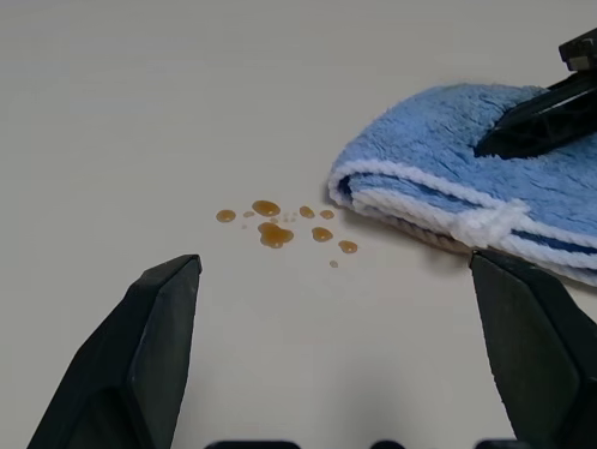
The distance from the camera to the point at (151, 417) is 3.4 inches.
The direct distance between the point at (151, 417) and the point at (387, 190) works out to 7.7 inches.
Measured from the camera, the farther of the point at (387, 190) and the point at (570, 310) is the point at (387, 190).
